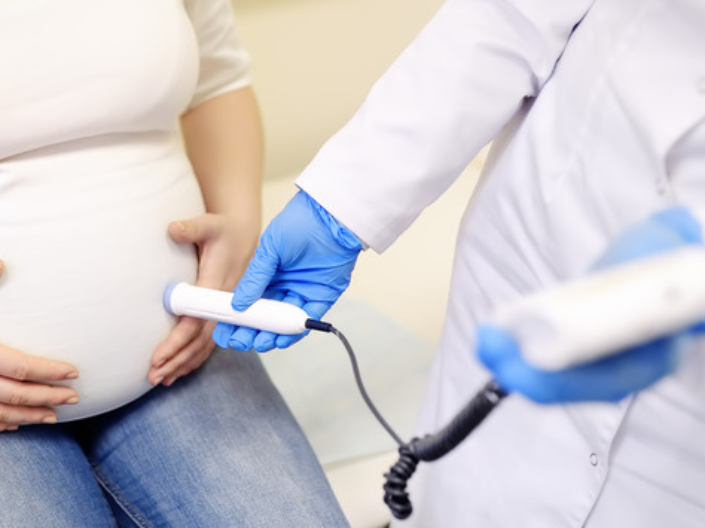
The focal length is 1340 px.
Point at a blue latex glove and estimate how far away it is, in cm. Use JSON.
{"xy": [616, 365], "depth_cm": 79.8}
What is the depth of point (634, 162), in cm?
108.8
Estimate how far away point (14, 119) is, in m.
1.184
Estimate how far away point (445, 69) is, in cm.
119.6
